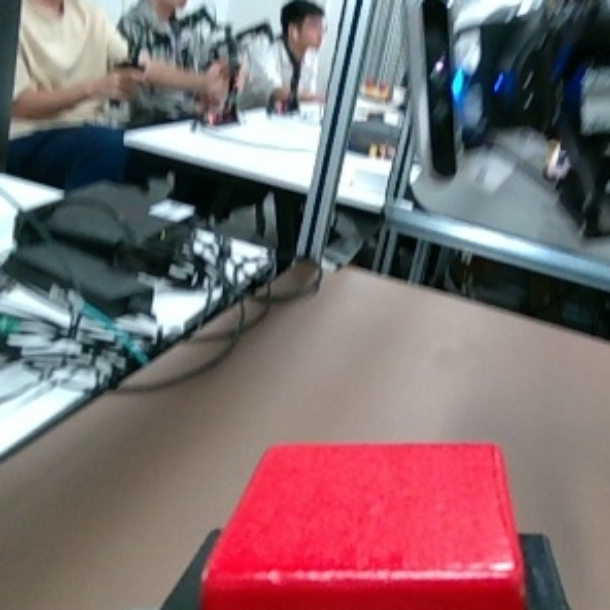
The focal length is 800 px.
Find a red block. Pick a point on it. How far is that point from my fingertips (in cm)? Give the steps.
Where the fingertips would meet: at (377, 575), depth ~ 16.4 cm
Red block: at (363, 588), depth ~ 11.5 cm
Forward = object depth - fingertip depth = 11.5 - 16.4 = -4.9 cm
Right of the fingertips ~ 0.1 cm
Down from the fingertips ~ -1.7 cm
Total distance = sqrt(forward**2 + right**2 + down**2) = sqrt((-4.9)**2 + 0.1**2 + (-1.7)**2) = 5.2 cm
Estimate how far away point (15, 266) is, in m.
1.054
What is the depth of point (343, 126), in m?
1.353
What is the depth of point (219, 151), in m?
2.252
